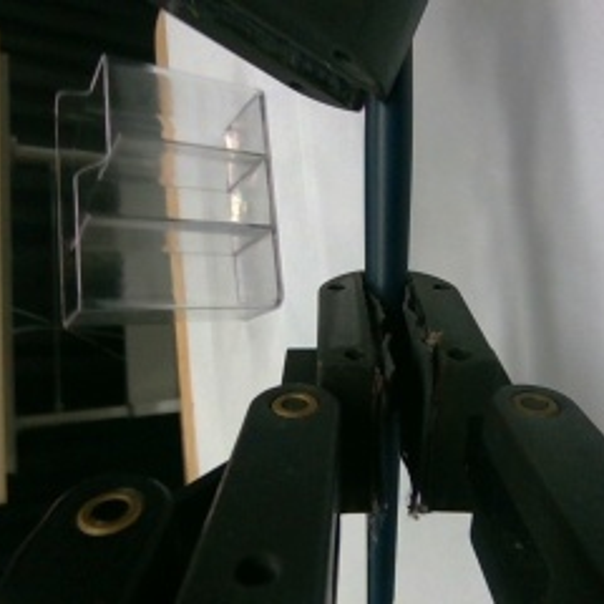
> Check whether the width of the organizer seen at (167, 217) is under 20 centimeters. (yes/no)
Yes
